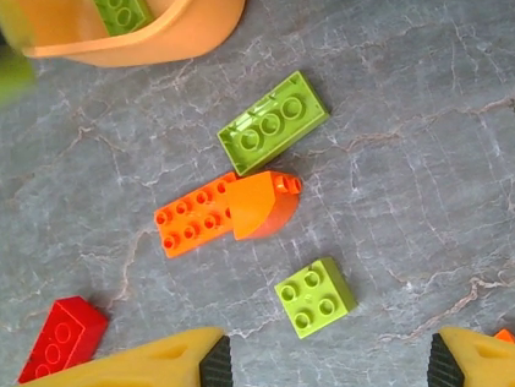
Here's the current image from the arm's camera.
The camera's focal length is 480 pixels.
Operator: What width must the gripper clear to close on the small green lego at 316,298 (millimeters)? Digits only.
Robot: 35
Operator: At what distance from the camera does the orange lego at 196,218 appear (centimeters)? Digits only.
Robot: 29.4
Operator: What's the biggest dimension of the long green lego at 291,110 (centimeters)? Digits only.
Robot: 6.4
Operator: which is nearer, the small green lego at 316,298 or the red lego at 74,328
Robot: small green lego
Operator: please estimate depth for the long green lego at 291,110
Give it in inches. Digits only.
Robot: 11.0
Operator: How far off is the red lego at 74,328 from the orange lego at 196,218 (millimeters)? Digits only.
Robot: 111
